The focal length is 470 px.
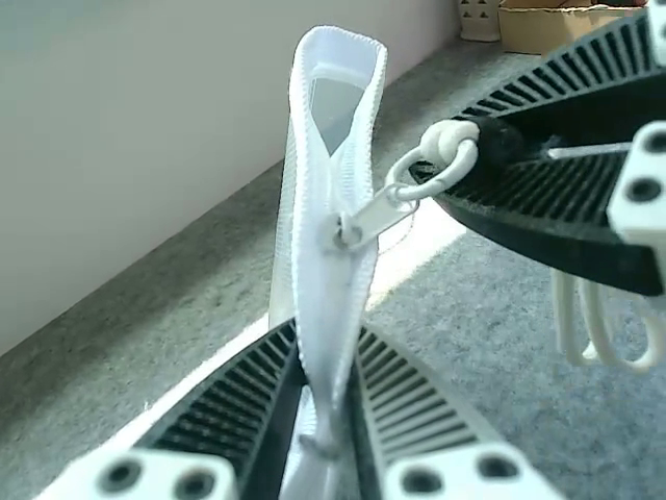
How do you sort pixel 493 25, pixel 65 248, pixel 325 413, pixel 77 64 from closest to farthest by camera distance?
1. pixel 325 413
2. pixel 77 64
3. pixel 65 248
4. pixel 493 25

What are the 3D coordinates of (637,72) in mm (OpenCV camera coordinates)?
(66, -39, 102)

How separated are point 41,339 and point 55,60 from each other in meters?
0.24

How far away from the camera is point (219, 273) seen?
1.341 feet

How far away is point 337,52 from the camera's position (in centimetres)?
16.0

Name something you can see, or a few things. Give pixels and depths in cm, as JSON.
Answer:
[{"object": "zip", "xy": [330, 302], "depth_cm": 11.9}]

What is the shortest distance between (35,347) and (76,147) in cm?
18.1

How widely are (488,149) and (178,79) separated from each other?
37.8cm

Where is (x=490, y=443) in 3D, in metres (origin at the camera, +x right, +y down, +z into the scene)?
(0.027, 0.032, 0.080)

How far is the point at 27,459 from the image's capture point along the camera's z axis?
0.33 meters

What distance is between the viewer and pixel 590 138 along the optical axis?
0.12 metres

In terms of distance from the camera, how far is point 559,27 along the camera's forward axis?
0.46 meters

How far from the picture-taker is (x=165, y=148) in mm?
447

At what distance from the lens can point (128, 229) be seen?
46.0 centimetres

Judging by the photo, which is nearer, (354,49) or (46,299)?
(354,49)

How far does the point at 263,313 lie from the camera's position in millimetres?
356

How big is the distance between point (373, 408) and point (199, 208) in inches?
16.93

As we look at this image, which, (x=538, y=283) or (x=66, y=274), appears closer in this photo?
(x=538, y=283)
